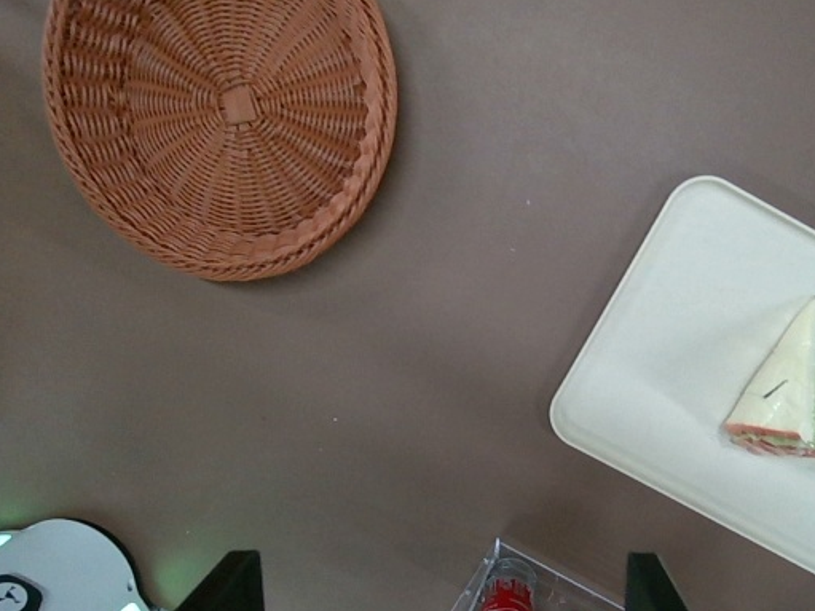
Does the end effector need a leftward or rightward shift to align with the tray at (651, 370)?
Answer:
Right.
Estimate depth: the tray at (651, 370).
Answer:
Around 558 millimetres.
